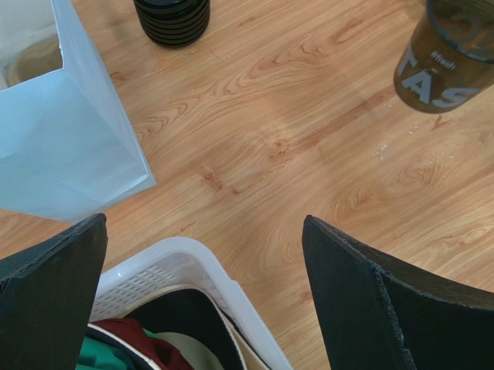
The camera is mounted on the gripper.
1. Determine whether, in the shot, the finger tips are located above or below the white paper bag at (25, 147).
The finger tips appear below the white paper bag at (25, 147) in the shot.
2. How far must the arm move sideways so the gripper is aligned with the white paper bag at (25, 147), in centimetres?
Something like 10.7 centimetres left.
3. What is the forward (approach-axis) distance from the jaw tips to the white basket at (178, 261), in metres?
Something like 0.069 metres.
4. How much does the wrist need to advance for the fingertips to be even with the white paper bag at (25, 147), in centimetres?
Close to 6.6 centimetres.
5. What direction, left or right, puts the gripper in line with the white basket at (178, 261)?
Easy: left.
